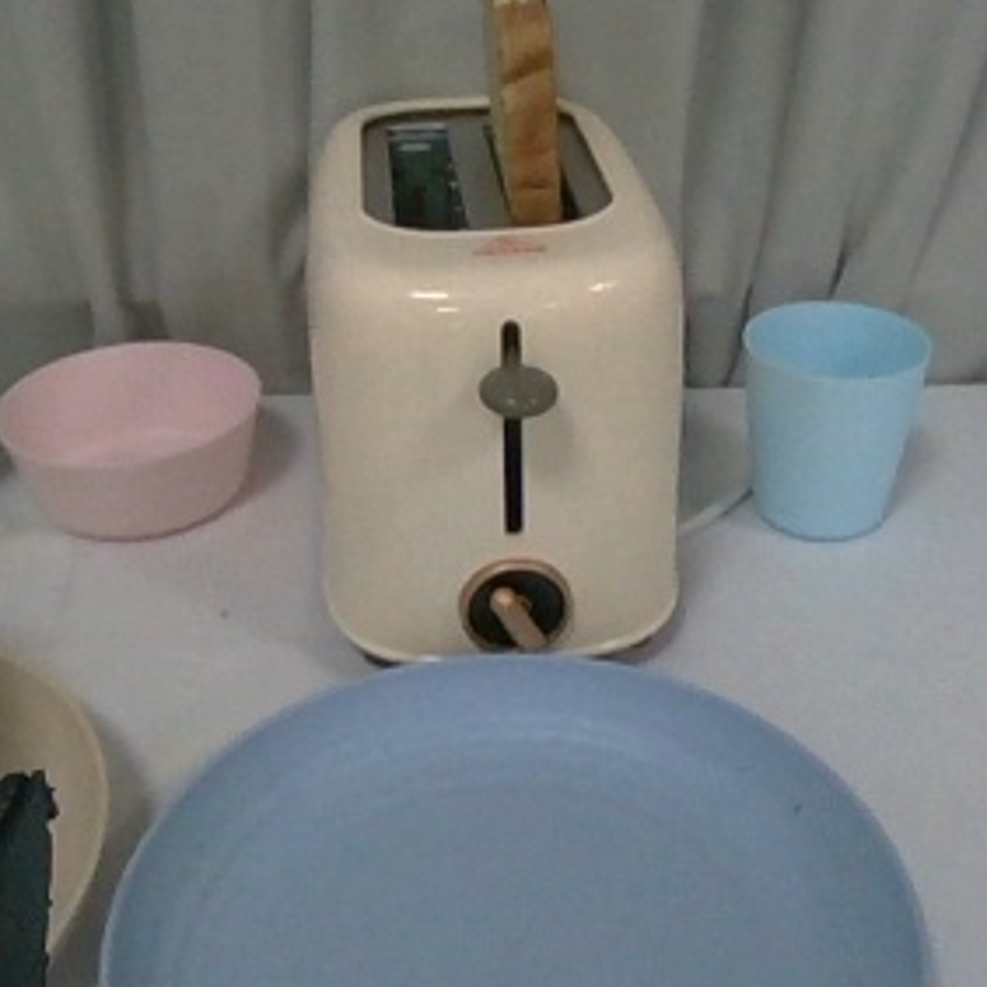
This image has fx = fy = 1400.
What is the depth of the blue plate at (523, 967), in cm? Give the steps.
Real size ≈ 22.0 cm
Edge pixels: (106, 974), (925, 974)
Apparent size = 925 - 106 = 819 px
Depth = focal length · real size / apparent size = 1400 · 22.0 / 819 = 37.6 cm
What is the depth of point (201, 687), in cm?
51.8
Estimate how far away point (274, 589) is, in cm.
57.1
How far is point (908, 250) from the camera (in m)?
0.650
